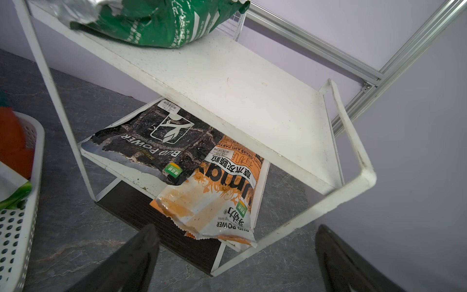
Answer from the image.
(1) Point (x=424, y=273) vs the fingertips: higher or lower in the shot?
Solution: lower
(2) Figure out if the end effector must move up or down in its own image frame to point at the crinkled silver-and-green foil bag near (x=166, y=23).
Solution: up
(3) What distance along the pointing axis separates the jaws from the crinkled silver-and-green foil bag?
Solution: 10.6 cm
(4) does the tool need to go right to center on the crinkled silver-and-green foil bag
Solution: no
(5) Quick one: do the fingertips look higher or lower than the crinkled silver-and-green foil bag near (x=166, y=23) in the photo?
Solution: lower
